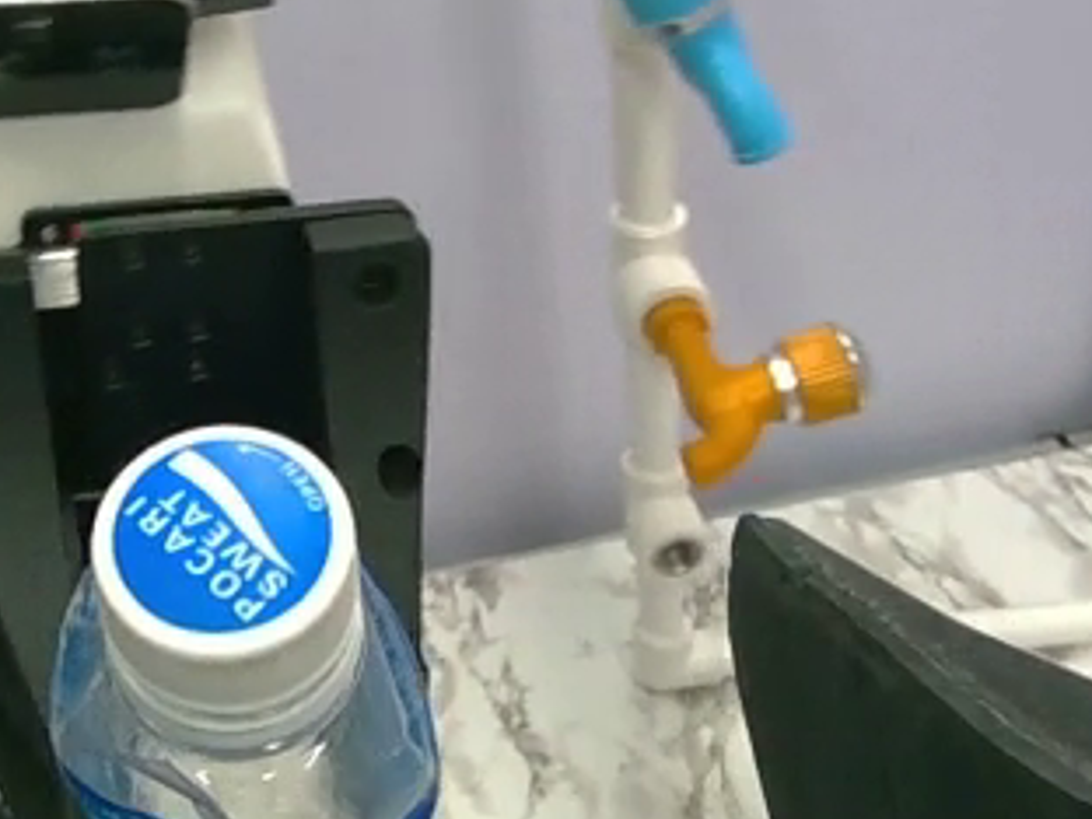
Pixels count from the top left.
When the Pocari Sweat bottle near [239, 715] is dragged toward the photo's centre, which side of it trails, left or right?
left
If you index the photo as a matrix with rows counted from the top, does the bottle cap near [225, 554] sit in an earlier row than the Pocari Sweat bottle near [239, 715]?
yes
